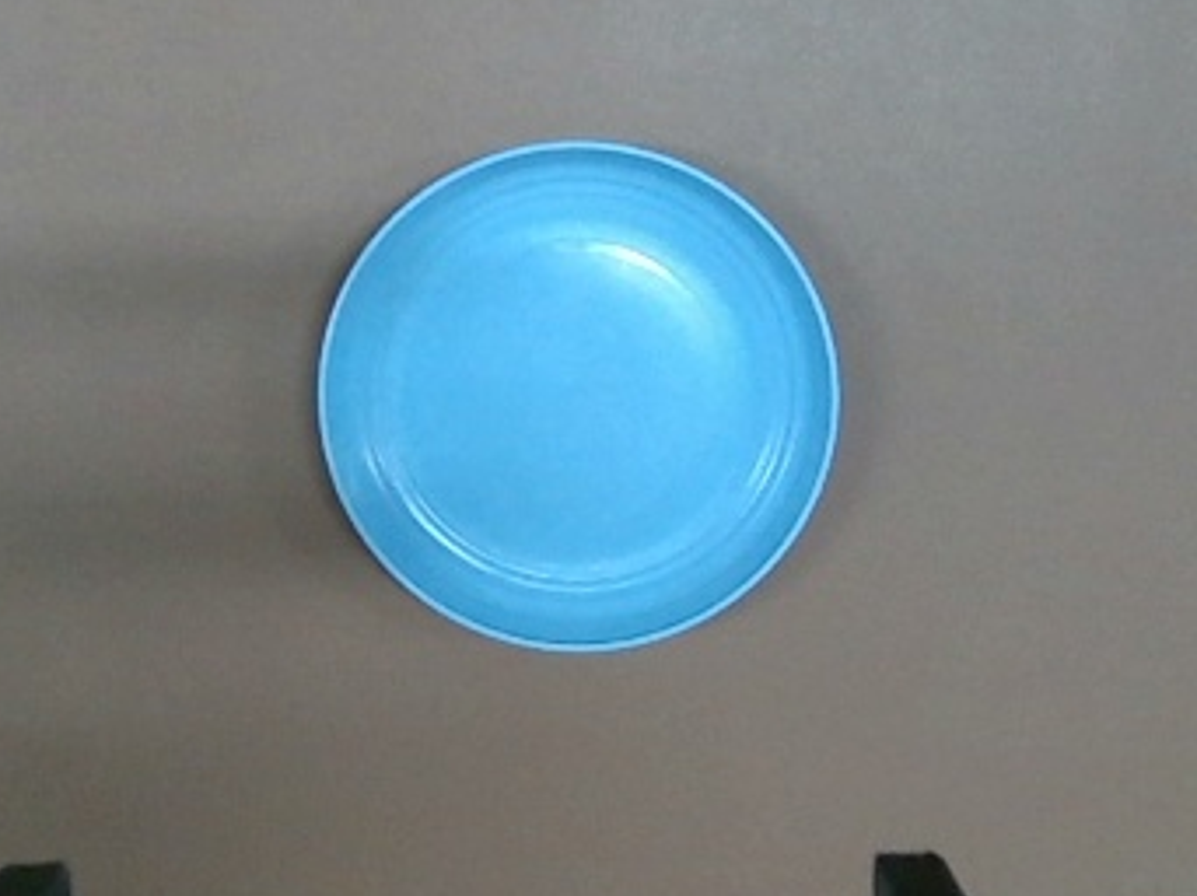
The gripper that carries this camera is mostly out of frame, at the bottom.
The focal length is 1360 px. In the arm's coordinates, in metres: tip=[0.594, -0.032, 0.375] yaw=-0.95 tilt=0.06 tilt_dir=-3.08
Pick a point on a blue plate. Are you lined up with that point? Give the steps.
Blue plate: pixel (579, 369)
Where the gripper would land: (562, 374)
Offset right in the image ≈ 0.007 m
Offset up in the image ≈ 0.001 m
Image right, in the arm's axes = (cos(yaw), sin(yaw)) = (cos(-0.95), sin(-0.95)) = (0.582, -0.813)
Image up, in the arm's axes = (-sin(yaw), cos(yaw)) = (0.813, 0.582)
Move = offset right × image right + offset up × image up = 0.007 × (0.582, -0.813) + 0.001 × (0.813, 0.582) = (0.005, -0.005) m
New position = tip + move = (0.594, -0.032) + (0.005, -0.005) = (0.599, -0.037) m
Distance to move = √(0.005² + (-0.005)²) = 0.007 m
Lined up (within 0.02 m)? 0.007 < 0.02, so yes
